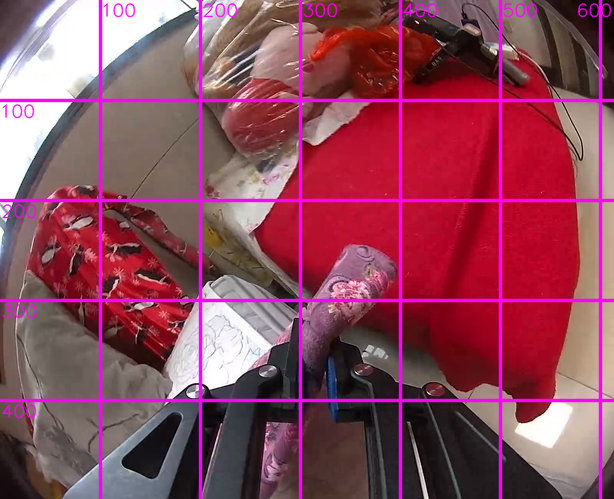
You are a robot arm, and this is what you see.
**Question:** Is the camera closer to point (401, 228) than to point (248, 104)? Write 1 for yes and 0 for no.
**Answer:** 1

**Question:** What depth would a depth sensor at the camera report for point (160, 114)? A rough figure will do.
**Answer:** 17 in

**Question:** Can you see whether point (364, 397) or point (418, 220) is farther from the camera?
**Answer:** Point (418, 220)

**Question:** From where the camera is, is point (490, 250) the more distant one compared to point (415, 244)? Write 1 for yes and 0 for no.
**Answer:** 0

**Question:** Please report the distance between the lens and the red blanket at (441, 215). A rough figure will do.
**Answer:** 7 in

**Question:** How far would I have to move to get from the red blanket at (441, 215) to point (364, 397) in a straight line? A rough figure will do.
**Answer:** 6 in

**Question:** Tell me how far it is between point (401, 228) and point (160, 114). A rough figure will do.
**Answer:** 25 in

